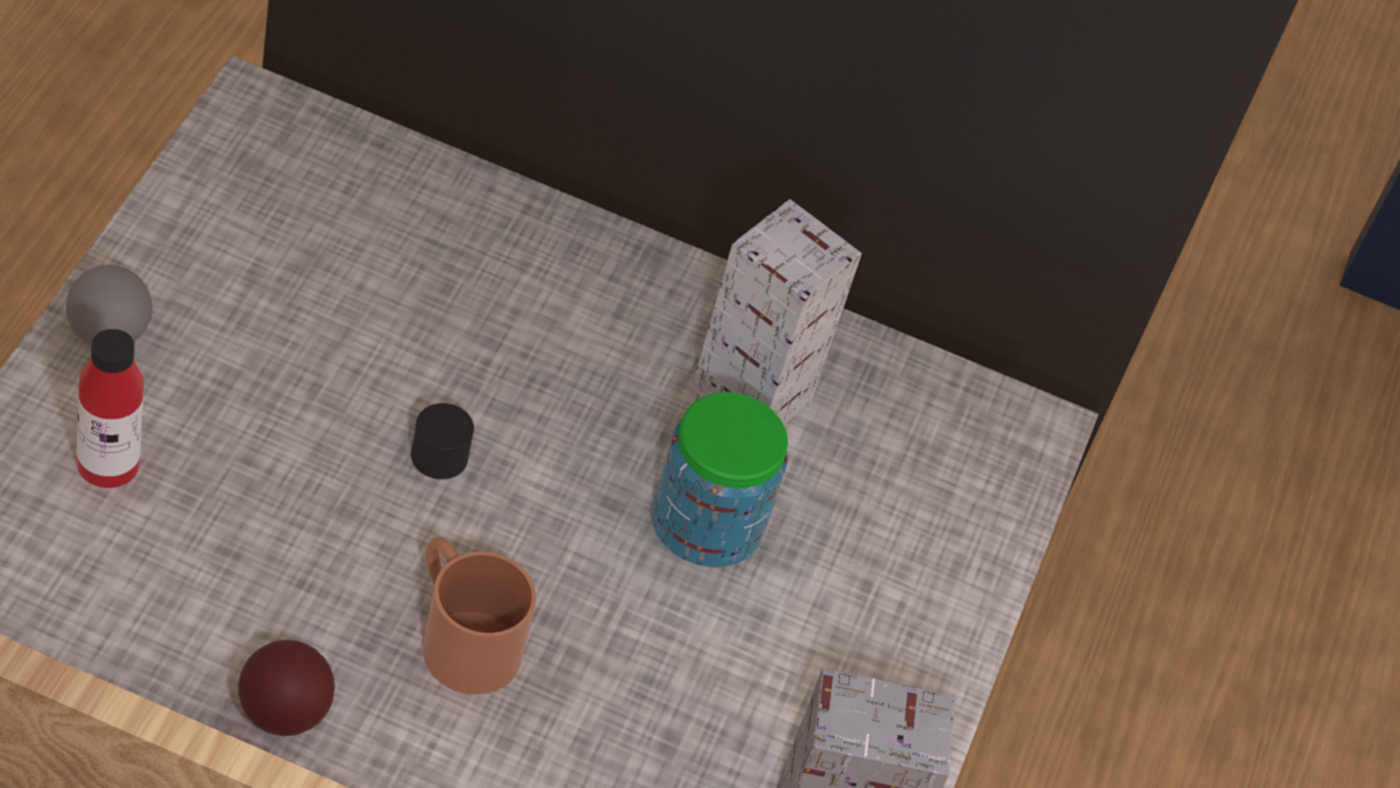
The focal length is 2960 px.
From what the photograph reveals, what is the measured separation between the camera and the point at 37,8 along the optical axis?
3.347 m

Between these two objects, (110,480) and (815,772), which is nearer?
(815,772)

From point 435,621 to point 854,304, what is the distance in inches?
23.93

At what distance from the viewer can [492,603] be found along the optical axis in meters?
2.145

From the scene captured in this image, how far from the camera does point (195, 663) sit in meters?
2.092

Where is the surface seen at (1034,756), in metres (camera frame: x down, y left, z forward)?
(0.362, -0.334, 2.959)

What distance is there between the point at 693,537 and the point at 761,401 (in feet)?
0.445

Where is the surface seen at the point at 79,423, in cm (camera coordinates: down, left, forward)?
(2.1, 44.7, 213.1)

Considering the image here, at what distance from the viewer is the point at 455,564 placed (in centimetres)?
209.6

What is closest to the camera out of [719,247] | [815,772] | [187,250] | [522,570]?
[815,772]

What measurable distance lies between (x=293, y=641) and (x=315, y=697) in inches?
1.77

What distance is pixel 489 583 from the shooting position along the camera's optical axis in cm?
212.8

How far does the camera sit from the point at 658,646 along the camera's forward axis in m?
2.172

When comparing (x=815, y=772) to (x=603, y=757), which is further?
(x=603, y=757)

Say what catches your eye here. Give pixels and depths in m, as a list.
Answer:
- ball [286, 687]: 2.021 m
- bottle [110, 412]: 2.101 m

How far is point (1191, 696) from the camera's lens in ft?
9.975

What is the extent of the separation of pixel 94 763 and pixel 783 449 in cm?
84.0

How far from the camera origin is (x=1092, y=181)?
7.685 ft
